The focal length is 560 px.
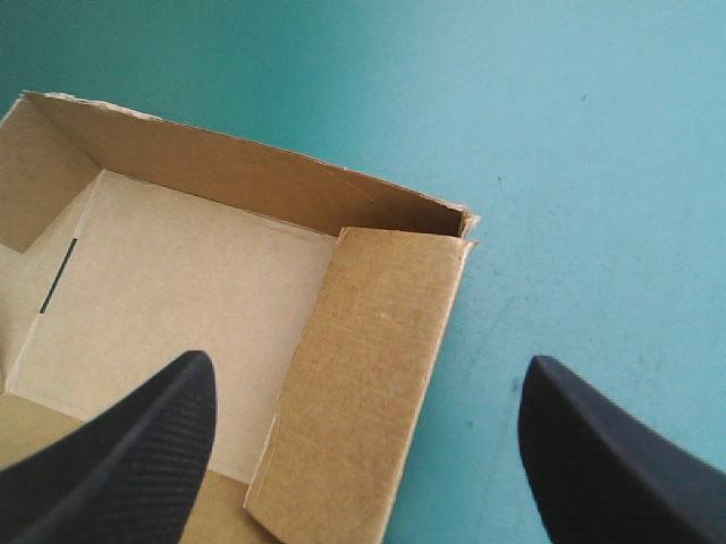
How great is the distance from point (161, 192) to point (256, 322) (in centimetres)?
12.6

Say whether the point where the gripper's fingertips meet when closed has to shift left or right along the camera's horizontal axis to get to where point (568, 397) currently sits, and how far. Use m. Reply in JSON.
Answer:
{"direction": "right", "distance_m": 0.035}

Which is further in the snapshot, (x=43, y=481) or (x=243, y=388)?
(x=243, y=388)

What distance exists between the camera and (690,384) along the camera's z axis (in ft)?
1.172

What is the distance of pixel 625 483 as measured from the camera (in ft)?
0.256

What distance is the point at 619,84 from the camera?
412 millimetres

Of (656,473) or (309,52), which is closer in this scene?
(656,473)

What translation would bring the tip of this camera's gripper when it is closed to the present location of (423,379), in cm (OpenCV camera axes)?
(2.5, 2.6, 12.1)

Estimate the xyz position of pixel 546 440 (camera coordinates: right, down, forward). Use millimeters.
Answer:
(35, 37, 106)

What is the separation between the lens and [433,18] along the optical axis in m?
0.442

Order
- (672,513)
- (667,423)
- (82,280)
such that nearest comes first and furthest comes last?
(672,513) → (667,423) → (82,280)

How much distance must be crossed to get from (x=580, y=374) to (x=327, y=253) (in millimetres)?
187

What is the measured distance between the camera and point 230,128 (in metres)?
0.437

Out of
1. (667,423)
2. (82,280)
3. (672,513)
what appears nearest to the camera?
(672,513)

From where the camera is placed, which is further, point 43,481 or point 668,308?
point 668,308

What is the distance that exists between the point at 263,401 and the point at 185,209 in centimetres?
15.4

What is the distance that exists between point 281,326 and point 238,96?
0.186 m

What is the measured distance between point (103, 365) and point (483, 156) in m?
0.309

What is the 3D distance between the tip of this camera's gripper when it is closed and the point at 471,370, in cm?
26.6

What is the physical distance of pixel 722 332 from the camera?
36.3 centimetres

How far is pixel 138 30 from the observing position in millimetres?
469

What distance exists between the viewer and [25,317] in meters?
0.411

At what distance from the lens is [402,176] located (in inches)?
16.24

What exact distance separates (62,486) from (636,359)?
0.366 m

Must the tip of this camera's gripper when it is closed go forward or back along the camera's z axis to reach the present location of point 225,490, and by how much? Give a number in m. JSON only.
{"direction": "forward", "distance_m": 0.224}

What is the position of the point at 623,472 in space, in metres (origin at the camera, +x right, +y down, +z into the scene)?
(0.036, 0.032, 0.079)

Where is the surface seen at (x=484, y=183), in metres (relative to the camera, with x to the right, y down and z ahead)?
(0.089, -0.045, 0.404)
